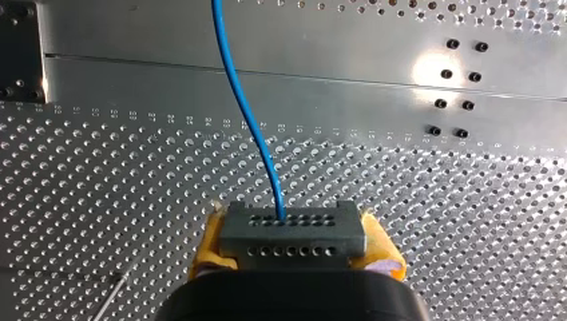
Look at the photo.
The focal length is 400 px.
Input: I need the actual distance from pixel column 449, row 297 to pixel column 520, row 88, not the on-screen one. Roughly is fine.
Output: 10in
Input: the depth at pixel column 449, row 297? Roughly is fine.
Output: 20in
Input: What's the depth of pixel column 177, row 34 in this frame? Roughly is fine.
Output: 16in
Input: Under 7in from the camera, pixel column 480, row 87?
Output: No
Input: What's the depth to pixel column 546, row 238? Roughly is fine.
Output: 19in
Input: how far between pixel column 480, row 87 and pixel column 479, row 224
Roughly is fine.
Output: 6in
